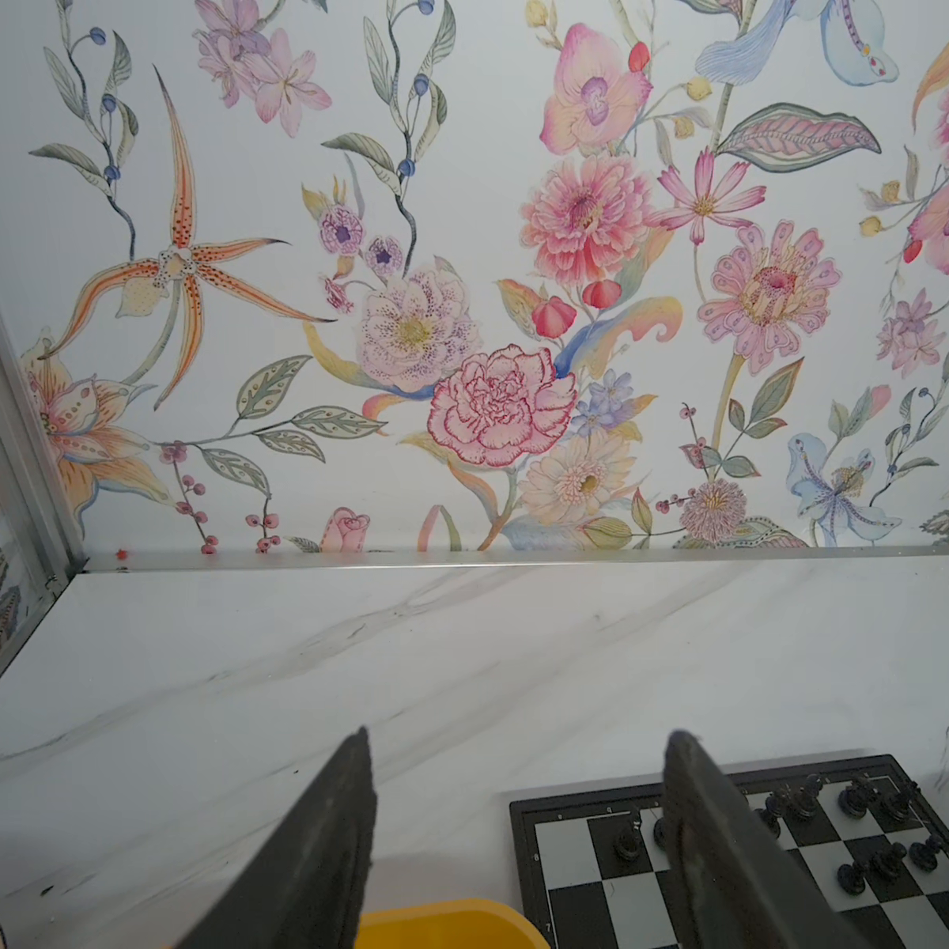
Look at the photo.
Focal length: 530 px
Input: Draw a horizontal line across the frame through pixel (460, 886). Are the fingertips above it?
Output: Yes.
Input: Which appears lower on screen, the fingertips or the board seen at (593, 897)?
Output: In the picture, the board seen at (593, 897) appears lower than the fingertips.
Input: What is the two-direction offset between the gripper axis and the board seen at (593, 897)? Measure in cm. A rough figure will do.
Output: It's 5 cm right and 28 cm down.
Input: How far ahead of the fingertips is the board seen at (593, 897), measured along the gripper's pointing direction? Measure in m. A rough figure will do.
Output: Roughly 0.12 m ahead of the tips.
